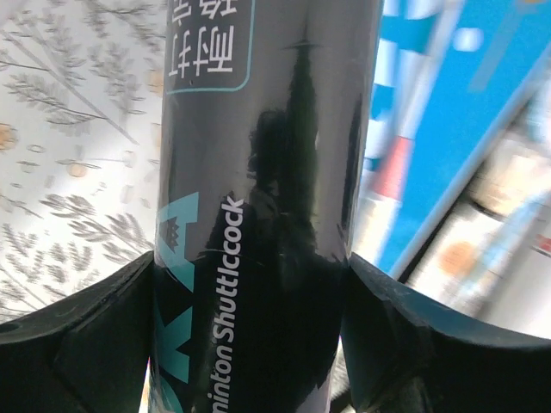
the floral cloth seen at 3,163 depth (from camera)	21.8 centimeters
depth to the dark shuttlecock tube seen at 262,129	9.4 centimeters
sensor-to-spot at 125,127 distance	23.4 centimeters
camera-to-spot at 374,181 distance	28.2 centimeters
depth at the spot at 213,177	9.6 centimeters
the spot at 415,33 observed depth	26.1 centimeters
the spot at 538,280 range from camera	36.6 centimeters
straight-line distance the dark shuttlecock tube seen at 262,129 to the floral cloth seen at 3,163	20.6 centimeters
